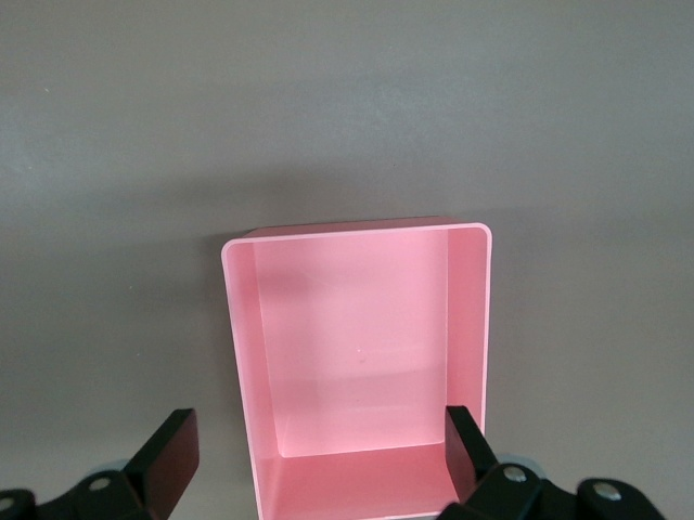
Q1. How far apart are the surface at (386, 303) and the surface at (399, 502) in real space, point to point in inches?
A1. 8.7

Q2. Between the surface at (153, 119) and the surface at (56, 449), what's the distance in inches?
A2. 16.4

Q3. i need the depth for the surface at (242, 126)
(in inches)
A3. 16.9

